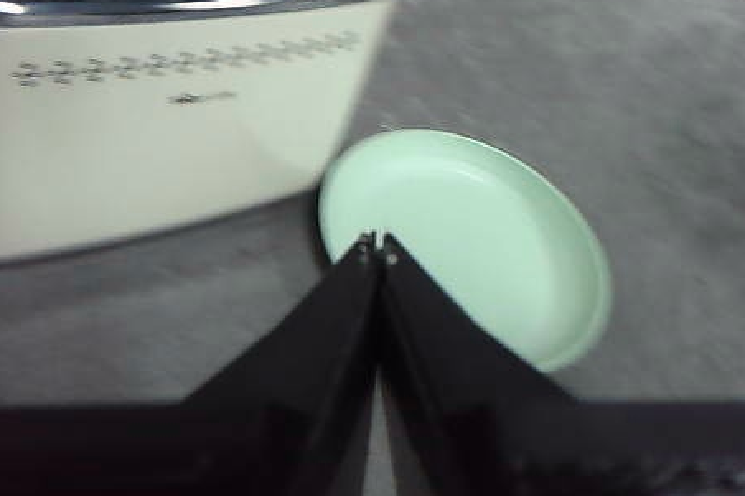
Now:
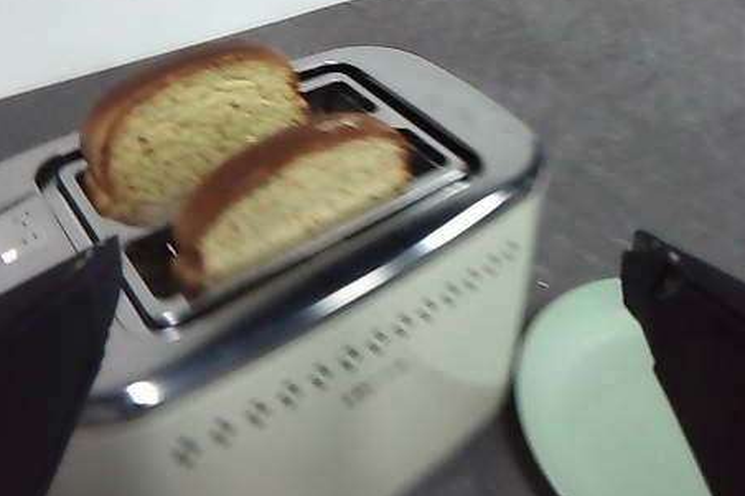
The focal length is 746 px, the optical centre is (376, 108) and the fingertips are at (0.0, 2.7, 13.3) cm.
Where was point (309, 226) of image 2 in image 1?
out of view
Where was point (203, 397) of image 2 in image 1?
[52, 37]
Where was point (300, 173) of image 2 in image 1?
out of view
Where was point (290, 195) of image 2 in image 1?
out of view
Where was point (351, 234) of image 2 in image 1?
out of view
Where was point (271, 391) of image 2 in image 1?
[110, 59]
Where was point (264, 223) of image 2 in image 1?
out of view
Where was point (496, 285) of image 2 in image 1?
[331, 67]
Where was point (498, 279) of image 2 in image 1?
[334, 61]
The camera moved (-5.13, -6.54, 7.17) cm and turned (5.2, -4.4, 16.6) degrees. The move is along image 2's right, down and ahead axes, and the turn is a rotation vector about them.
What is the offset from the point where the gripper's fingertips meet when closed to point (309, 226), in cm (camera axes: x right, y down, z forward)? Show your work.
Same point in image 1: out of view, so can't triangulate
Estimated depth ≈ 29.7 cm
Right of the camera = (x - centre x) × depth / focal length = (309 - 376) × 29.7 / 746 = -2.7 cm
Down from the camera = (y - centre y) × depth / focal length = (226 - 108) × 29.7 / 746 = 4.7 cm
Offset = (right, down, depth) - fingertips = (-2.7, 4.7, 29.7) - (0.0, 2.7, 13.3) = (-2.7, 2.0, 16.4) cm
Would closing now pinch that exact spot? no
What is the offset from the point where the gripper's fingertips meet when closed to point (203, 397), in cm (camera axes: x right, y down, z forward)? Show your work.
Same point in image 1: (52, 37)
Lens distortion: small
Without the rotation = (52, 37) rotated by (-5.2, 4.4, -16.6) degrees = (120, 190)
Disparity in y = 190 - 397 = -207 px
Pixels from centre = 190 - 108 = 82 px
Depth = (focal length × move down - pixels from centre × move ahead) / disparity = (746 × (-6.54) - 82 × 7.17) / (-207) = (-4878.84 - 587.94) / (-207) = -5466.78 / (-207) = 26.4 cm
Right of the camera = (x - centre x) × depth / focal length = (203 - 376) × 26.4 / 746 = -6.1 cm
Down from the camera = (y - centre y) × depth / focal length = (397 - 108) × 26.4 / 746 = 10.2 cm
Offset = (right, down, depth) - fingertips = (-6.1, 10.2, 26.4) - (0.0, 2.7, 13.3) = (-6.1, 7.5, 13.1) cm
Would closing now pinch that exact spot? no
